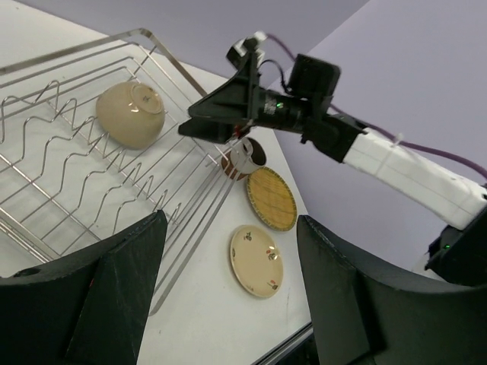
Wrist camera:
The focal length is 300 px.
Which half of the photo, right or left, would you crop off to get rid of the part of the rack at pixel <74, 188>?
Left

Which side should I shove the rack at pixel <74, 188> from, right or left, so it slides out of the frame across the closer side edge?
Right

